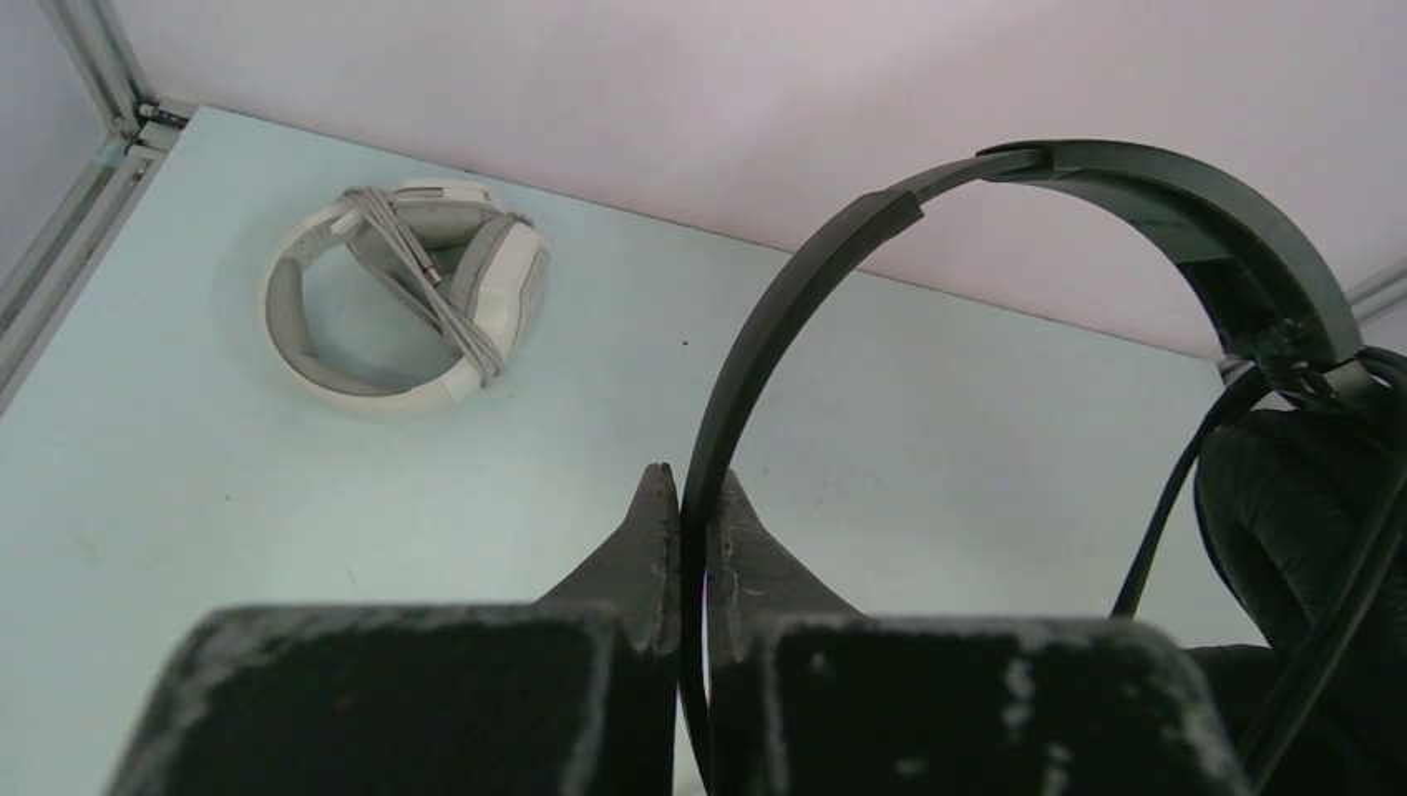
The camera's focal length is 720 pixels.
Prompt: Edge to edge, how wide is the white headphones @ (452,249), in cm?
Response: The white headphones @ (452,249): about 17.7 cm.

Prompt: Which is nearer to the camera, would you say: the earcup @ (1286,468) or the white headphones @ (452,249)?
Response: That would be the earcup.

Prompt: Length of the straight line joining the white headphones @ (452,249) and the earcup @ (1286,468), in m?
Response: 0.507 m

